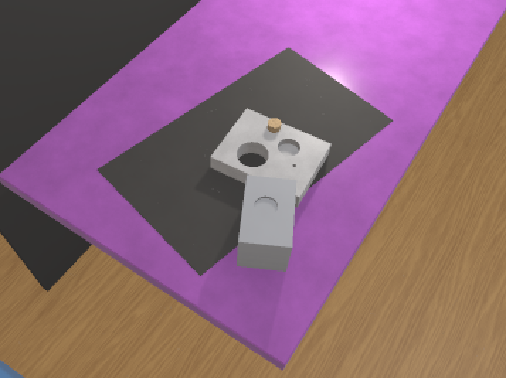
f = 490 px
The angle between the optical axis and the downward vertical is 35°.
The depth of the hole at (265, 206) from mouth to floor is 0.4 centimetres.
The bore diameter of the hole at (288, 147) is 3.8 centimetres.
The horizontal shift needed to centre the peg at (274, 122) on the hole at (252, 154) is 7.0 centimetres.
